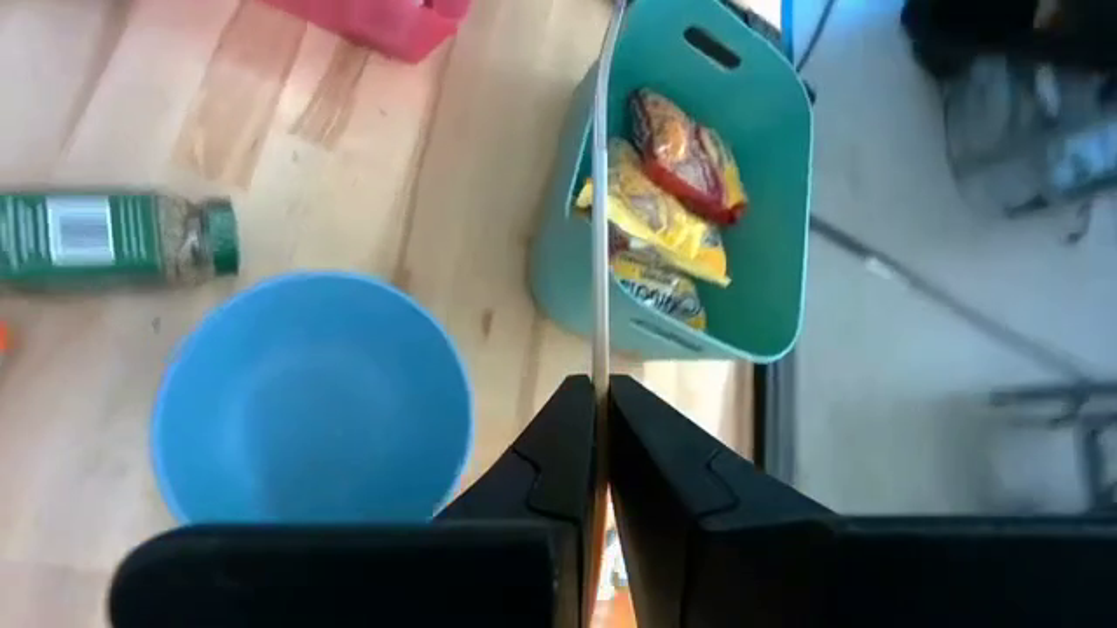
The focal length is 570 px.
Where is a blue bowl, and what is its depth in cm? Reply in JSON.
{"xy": [311, 430], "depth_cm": 33.0}
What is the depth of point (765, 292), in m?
0.44
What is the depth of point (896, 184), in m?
2.56
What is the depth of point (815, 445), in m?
1.87
